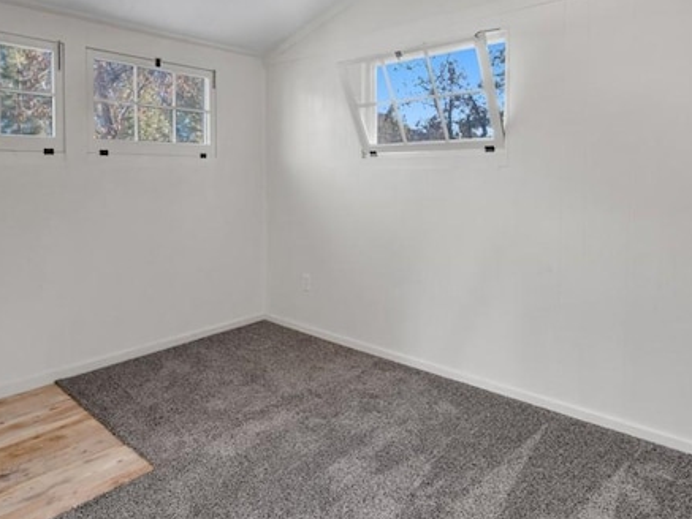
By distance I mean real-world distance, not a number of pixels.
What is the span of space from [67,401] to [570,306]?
2511mm

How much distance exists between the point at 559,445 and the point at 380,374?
3.29 ft

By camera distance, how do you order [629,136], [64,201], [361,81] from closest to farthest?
[629,136], [64,201], [361,81]

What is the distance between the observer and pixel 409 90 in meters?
2.96

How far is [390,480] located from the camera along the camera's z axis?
1.99 m

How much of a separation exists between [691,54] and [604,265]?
35.6 inches

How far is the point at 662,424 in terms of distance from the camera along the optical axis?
236 centimetres

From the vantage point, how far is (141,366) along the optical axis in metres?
2.99

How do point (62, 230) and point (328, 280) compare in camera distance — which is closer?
point (62, 230)

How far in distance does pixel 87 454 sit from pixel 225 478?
0.62m

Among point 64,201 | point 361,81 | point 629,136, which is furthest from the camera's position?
point 361,81

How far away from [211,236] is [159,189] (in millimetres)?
523

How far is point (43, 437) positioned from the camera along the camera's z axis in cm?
219

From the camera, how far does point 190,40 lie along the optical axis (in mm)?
3184

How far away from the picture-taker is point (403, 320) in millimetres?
3174

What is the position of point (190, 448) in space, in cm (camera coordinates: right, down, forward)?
(-65, 78, 214)

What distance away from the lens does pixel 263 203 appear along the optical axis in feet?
12.7

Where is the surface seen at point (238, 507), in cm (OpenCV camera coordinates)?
(-37, 84, 179)

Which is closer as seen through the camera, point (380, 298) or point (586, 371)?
point (586, 371)

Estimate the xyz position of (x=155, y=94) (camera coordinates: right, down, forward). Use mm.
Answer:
(-1198, -1041, 3096)

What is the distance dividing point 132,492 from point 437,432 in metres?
1.28

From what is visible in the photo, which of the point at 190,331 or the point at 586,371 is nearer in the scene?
the point at 586,371

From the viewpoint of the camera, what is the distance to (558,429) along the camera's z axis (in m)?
2.44
